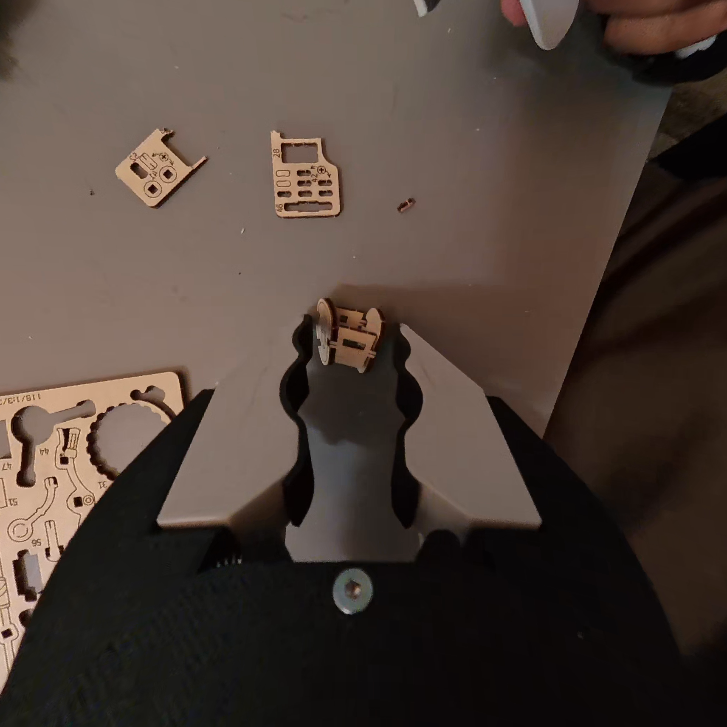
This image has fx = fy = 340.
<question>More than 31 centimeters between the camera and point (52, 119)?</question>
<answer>No</answer>
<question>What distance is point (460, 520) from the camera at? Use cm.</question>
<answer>Approx. 6.5 centimeters</answer>
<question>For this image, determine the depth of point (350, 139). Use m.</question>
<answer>Approx. 0.153 meters</answer>
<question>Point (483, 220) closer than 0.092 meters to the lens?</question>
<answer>No</answer>
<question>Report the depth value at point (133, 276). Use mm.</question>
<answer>Approx. 145 millimeters</answer>
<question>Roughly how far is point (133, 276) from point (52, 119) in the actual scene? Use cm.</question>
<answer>Approx. 7.3 centimeters</answer>
